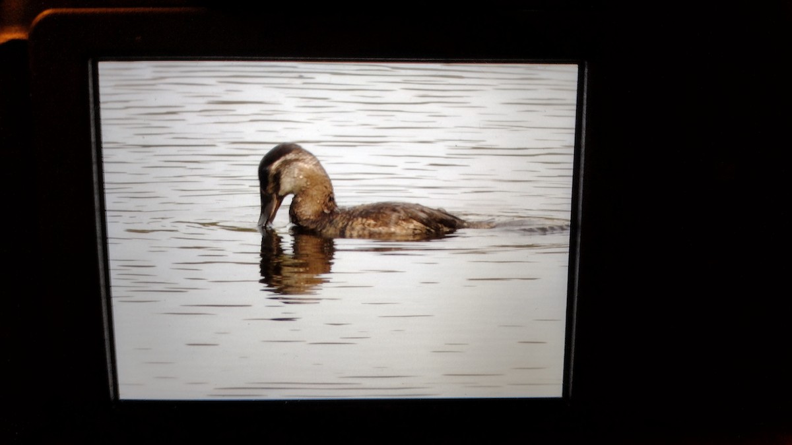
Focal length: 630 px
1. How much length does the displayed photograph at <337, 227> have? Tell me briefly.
Estimated 0.060 metres.
